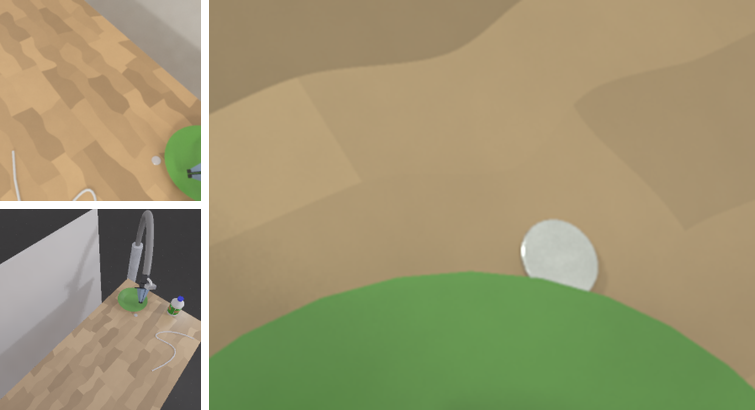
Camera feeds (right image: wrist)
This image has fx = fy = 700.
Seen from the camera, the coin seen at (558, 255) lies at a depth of 7.2 in.
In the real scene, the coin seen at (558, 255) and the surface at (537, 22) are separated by 3.0 in, point to point.
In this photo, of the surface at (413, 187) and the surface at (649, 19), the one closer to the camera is the surface at (413, 187).
